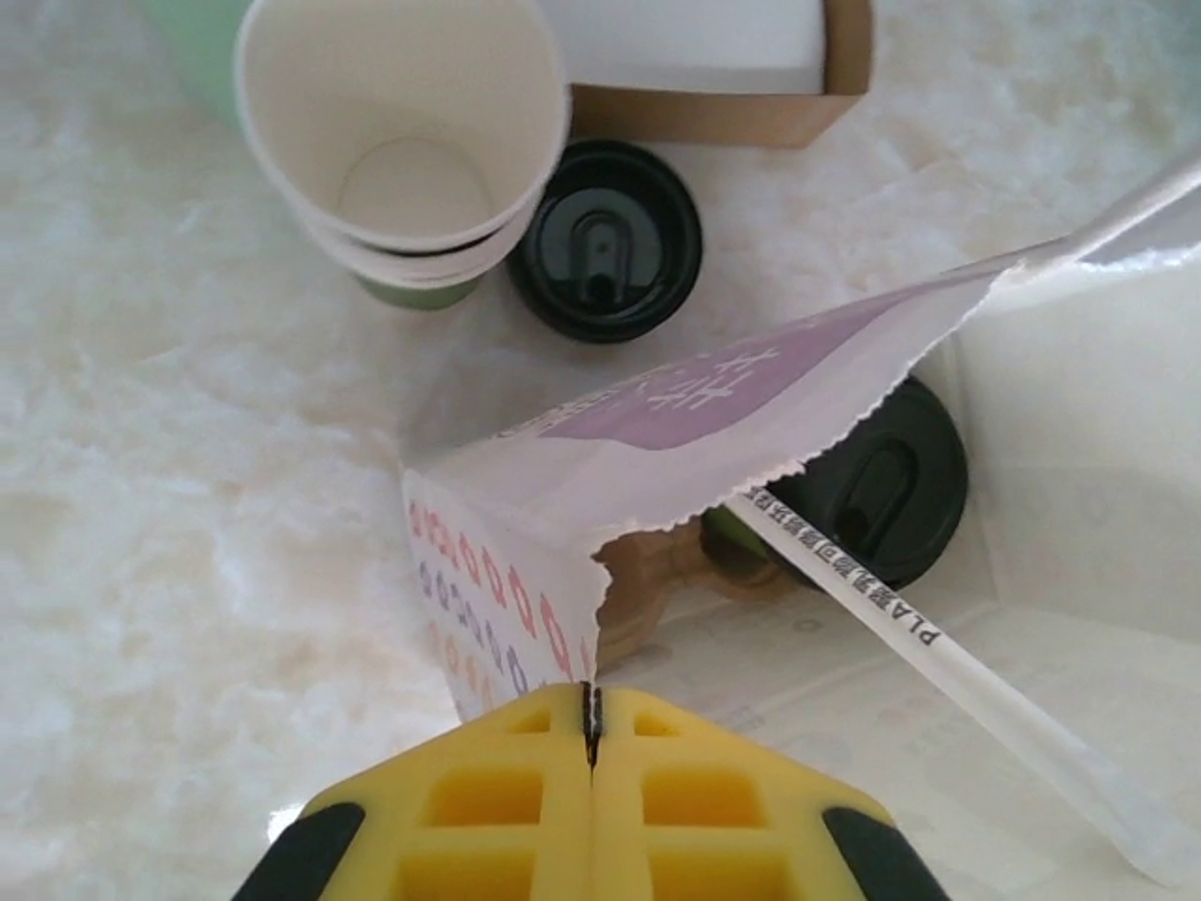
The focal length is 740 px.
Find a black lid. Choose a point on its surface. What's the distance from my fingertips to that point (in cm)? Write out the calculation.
Where the fingertips would meet: pixel (594, 726), depth ≈ 9.4 cm
Black lid: pixel (607, 261), depth ≈ 35.0 cm
Forward = object depth − fingertip depth = 35.0 − 9.4 = 25.6 cm
Right of the fingertips ≈ 0.8 cm
Down from the fingertips ≈ -12.7 cm
Total distance = √(forward² + right² + down²) = √(25.6² + 0.8² + (-12.7)²) = 28.6 cm
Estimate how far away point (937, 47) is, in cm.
41.4
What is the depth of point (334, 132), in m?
0.26
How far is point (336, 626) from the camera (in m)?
0.34
